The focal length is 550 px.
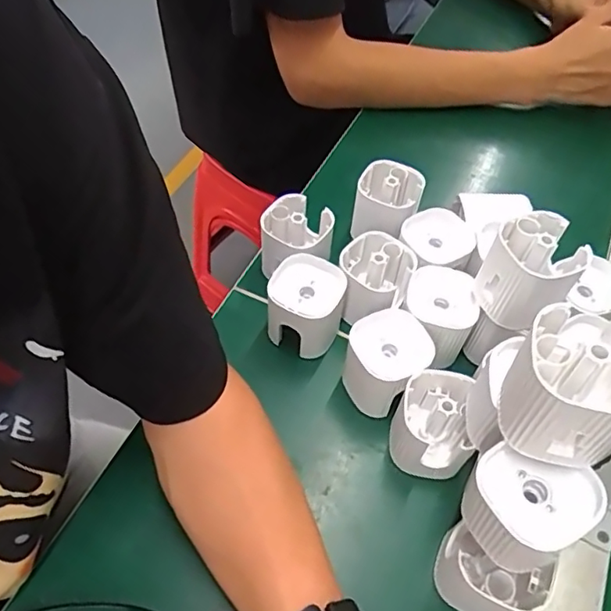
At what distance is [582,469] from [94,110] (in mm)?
285

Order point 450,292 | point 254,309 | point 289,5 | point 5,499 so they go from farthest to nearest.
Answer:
point 289,5 > point 254,309 > point 450,292 > point 5,499

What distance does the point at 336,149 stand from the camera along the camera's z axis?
670 millimetres

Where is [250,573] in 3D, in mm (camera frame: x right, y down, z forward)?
(-31, 153, 313)

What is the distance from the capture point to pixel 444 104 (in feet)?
2.119

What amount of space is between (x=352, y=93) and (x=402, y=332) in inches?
14.76

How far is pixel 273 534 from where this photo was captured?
0.319 metres

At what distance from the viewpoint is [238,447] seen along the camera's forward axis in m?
0.338

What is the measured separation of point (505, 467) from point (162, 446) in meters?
0.205

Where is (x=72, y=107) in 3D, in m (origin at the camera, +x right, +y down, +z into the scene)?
(-0.098, -0.083, 0.230)

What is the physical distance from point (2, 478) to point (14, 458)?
0.018m

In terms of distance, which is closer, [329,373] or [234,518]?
[234,518]

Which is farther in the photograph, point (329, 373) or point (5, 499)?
point (329, 373)

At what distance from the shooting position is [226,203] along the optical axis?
40.08 inches

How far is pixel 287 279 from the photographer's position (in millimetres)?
424

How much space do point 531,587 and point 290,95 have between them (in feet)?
1.877

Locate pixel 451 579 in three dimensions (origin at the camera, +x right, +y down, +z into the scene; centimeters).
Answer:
(9.3, 17.4, 34.9)

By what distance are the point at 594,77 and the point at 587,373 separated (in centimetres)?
49.9

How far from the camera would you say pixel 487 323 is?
0.409m

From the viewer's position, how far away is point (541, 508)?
0.275m

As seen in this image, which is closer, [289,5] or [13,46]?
[13,46]

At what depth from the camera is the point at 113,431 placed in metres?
0.573

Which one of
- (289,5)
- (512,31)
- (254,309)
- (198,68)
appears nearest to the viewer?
(254,309)
